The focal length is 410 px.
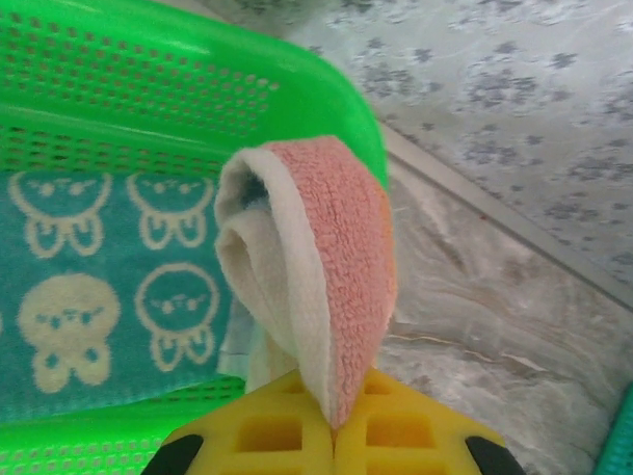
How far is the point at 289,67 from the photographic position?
0.223m

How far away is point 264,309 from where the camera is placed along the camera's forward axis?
0.091 m

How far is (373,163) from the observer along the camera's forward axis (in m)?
0.237

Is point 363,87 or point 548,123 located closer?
point 548,123

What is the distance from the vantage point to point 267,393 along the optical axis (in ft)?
0.254

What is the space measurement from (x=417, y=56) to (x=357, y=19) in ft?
0.159

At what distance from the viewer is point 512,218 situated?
41.0 cm

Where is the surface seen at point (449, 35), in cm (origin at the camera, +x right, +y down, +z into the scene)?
(8.4, -12.7, 25.3)

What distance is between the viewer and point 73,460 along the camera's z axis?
23.9cm

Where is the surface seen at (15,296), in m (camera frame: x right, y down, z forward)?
(-0.170, 0.033, 0.231)

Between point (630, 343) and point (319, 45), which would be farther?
point (630, 343)

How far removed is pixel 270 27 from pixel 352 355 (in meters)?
0.304

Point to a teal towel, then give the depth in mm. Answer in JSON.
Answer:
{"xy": [104, 292], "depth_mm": 248}

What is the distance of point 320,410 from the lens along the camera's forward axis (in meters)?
0.071

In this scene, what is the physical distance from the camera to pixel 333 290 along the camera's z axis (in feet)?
0.231

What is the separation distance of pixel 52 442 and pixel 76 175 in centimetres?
15.8

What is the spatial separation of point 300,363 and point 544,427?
0.448m

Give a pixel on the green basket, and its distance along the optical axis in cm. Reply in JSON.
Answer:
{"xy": [146, 74], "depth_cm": 22.4}

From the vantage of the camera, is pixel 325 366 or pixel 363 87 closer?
pixel 325 366
